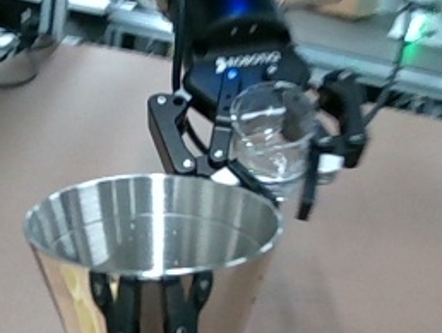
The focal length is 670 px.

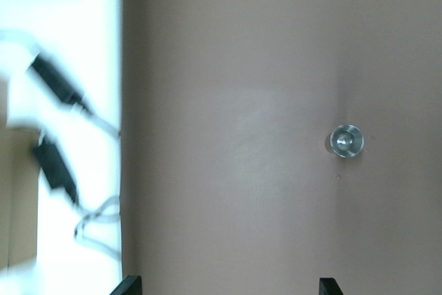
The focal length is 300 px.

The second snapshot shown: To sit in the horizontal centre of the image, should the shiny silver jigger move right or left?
left

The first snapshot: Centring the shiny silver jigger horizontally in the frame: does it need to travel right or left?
right

